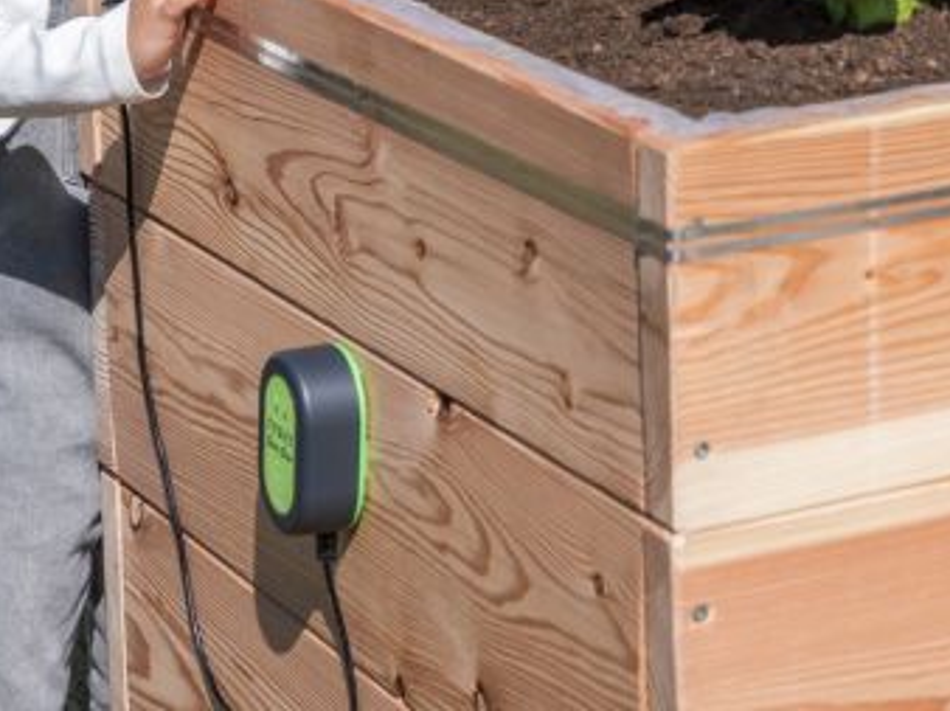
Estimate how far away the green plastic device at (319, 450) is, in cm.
285.4
